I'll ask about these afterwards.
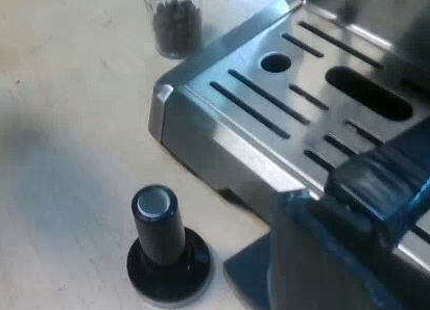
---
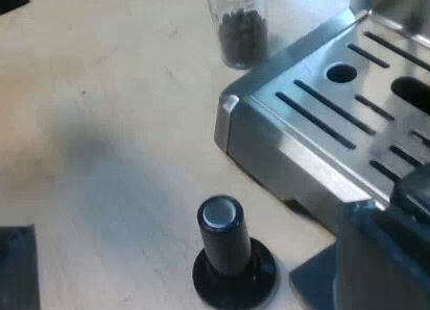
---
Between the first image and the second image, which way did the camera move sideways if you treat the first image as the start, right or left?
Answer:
left
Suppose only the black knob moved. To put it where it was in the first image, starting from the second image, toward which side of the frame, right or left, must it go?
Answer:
left
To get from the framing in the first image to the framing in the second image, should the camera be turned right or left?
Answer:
left
